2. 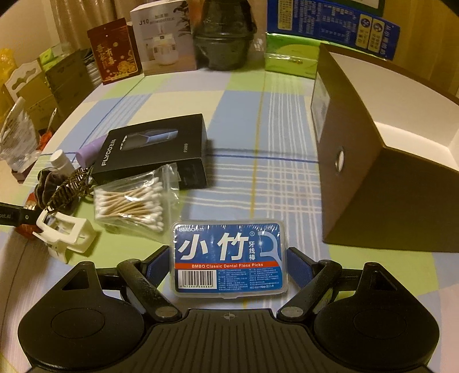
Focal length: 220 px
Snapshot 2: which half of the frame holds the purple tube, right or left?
left
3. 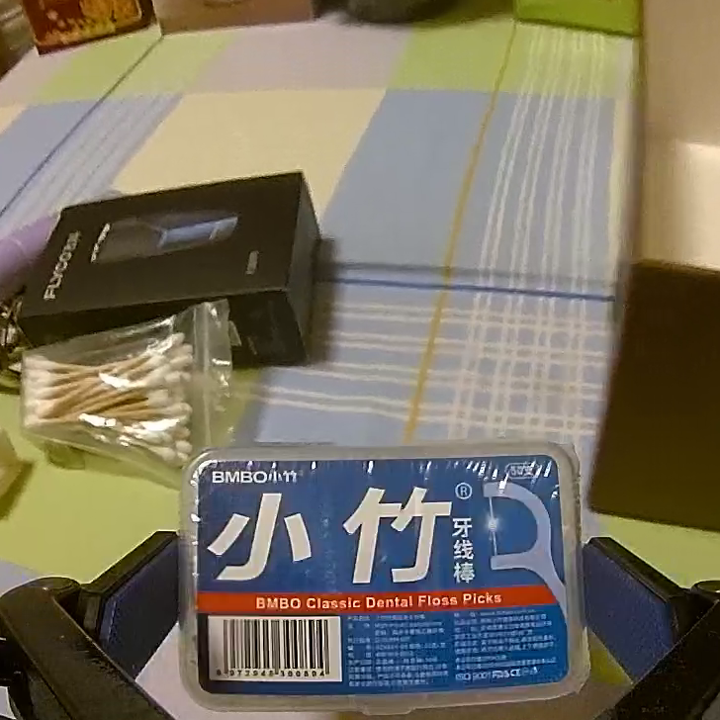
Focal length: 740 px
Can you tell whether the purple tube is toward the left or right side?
left
